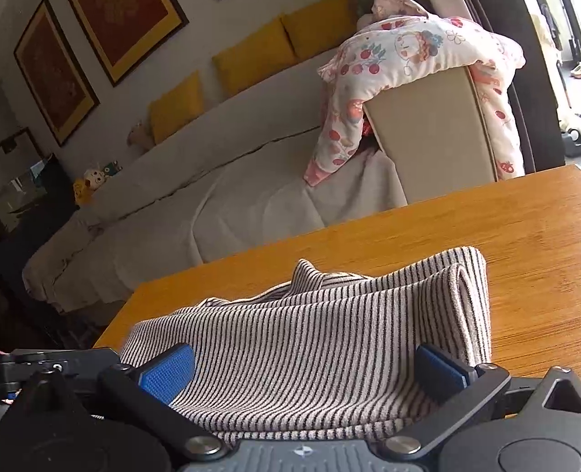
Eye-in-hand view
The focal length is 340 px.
nearer the camera, the spot at 236,204 or the floral blanket located at 413,64 ... The floral blanket located at 413,64
nearer to lens (the spot at 352,106 / the beige sofa located at 253,178) ... The spot at 352,106
depth of the spot at 219,103 ... 1651 mm
straight-line distance the beige sofa located at 253,178 to the floral blanket located at 413,64 ... 614 mm
farther from camera (the spot at 192,40 vs the spot at 377,138) ... The spot at 192,40
